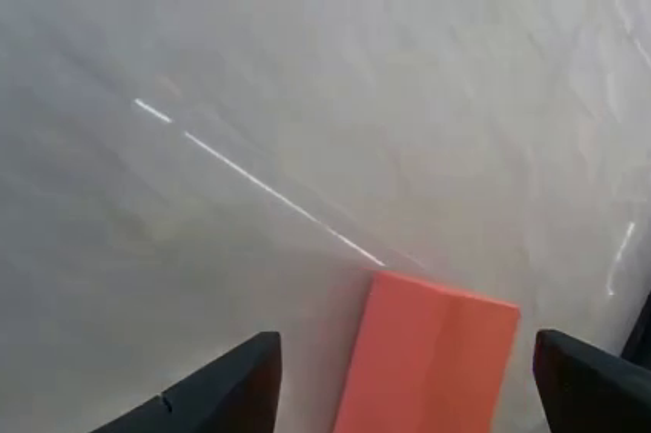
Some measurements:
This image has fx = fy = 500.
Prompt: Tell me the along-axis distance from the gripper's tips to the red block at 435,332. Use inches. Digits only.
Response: 0.4

